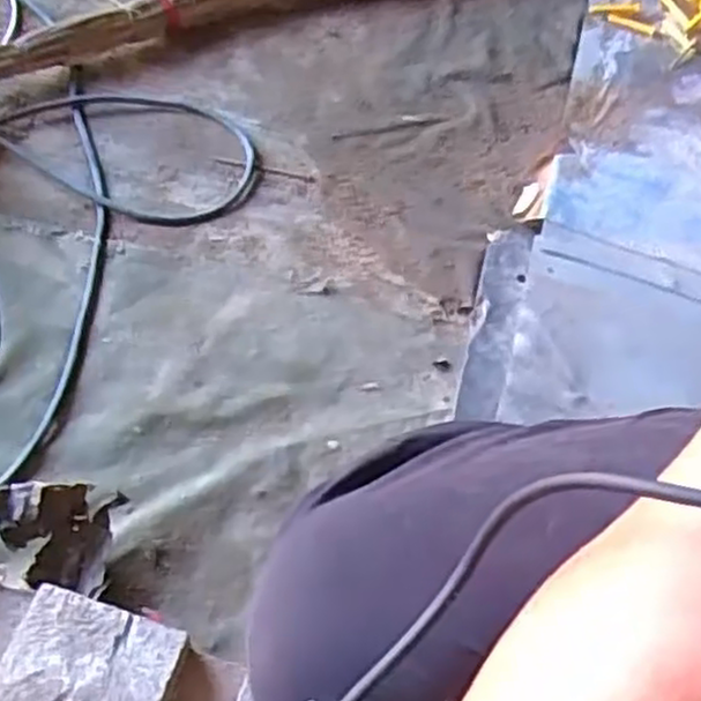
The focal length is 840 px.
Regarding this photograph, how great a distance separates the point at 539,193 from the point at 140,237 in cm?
39.1

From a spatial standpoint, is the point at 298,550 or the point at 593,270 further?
the point at 593,270

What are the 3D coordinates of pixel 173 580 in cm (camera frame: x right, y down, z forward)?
(-12.6, 16.3, 59.3)

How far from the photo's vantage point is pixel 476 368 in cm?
71.3

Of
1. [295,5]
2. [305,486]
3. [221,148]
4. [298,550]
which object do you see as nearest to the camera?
[298,550]

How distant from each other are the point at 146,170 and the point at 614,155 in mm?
479

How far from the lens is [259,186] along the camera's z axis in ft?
2.741

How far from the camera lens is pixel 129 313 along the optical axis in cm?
73.1

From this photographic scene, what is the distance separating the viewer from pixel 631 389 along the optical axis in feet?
2.301

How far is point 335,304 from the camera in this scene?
0.759 meters

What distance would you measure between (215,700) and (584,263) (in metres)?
0.507

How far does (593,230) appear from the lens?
80.0 centimetres

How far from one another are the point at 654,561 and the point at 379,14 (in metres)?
0.904

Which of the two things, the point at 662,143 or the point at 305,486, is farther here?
the point at 662,143

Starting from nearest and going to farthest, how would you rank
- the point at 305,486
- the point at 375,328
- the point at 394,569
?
the point at 394,569
the point at 305,486
the point at 375,328

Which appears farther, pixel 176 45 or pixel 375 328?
pixel 176 45

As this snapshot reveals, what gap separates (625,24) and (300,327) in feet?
1.910

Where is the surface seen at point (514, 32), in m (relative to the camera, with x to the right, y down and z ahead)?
(0.194, -0.379, 1.010)

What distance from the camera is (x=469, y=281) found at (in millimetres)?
781

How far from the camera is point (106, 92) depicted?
886mm

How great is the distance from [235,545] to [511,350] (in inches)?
11.20

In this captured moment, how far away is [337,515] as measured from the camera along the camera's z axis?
0.357 metres

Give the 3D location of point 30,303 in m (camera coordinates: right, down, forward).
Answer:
(-0.285, -0.042, 0.726)
